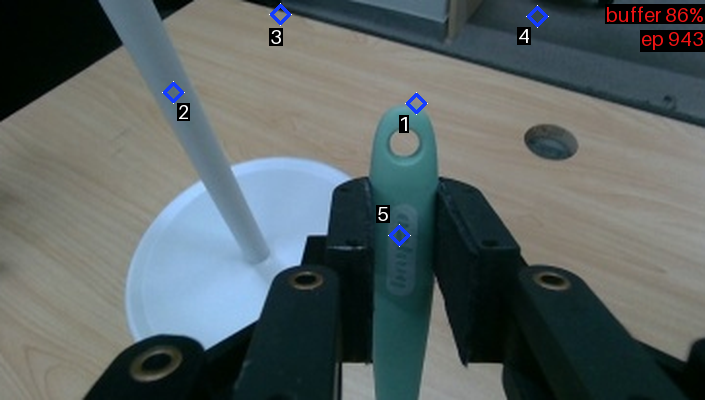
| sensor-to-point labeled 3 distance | 59.1 cm |
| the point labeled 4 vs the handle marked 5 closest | the handle marked 5 |
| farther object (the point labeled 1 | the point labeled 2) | the point labeled 1 |
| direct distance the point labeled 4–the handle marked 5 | 182.8 cm |
